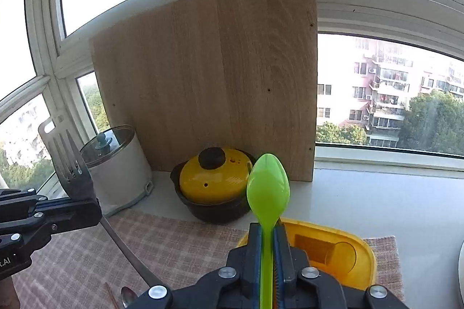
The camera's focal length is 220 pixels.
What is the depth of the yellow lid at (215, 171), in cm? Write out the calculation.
Physical span ≈ 10.2 cm
Endpoints: (215, 147), (215, 203)
Span in pixels = 203 - 147 = 56 px
Distance from the camera = focal length * physical span / span in pixels = 220 * 10.2 / 56 = 40.1 cm
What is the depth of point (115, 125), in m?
0.516
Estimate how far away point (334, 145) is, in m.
0.560
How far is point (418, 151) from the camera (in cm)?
50.8
